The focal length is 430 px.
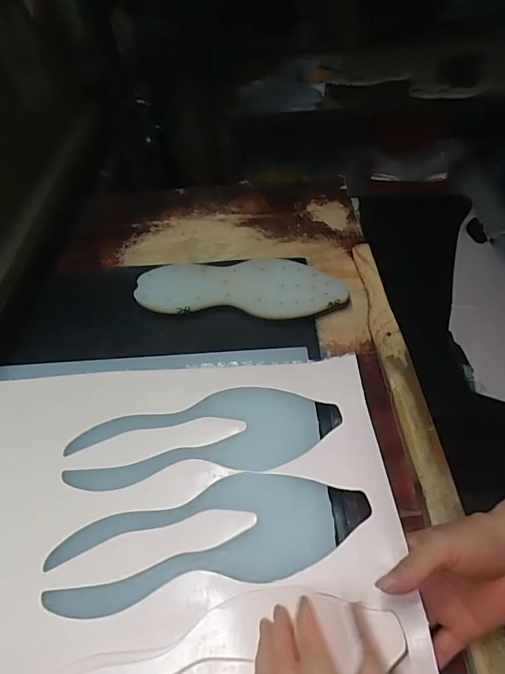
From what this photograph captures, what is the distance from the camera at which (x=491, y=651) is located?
0.323 meters

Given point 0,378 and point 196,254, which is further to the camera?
point 196,254

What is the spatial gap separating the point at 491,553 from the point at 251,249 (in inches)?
20.05

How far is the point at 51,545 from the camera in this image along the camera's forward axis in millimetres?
383

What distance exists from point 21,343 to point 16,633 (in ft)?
1.017

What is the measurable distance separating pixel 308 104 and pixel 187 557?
4.515ft

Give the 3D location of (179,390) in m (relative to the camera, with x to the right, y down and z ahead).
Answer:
(-0.081, 0.059, 0.477)

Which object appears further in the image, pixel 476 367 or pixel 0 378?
pixel 476 367

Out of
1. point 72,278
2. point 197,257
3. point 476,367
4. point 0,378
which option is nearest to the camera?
point 0,378

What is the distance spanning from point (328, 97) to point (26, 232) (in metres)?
1.115

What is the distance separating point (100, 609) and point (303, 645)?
0.173m

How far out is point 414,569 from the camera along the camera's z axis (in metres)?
0.298

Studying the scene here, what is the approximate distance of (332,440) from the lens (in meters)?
0.423

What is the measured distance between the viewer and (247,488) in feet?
1.321

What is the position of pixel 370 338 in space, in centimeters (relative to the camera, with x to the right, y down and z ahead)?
(15.1, 0.3, 55.1)

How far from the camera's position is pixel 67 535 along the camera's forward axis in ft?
1.272

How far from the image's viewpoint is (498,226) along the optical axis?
74.49 inches

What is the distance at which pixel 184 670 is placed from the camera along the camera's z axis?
31.7 cm

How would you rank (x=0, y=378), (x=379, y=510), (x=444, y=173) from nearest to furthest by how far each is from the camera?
(x=379, y=510), (x=0, y=378), (x=444, y=173)

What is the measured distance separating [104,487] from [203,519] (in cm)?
10.5

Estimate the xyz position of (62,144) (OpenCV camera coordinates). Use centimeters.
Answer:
(-33.2, -33.7, 75.2)

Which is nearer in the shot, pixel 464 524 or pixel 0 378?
pixel 464 524

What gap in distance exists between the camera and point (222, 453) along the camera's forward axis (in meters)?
0.430
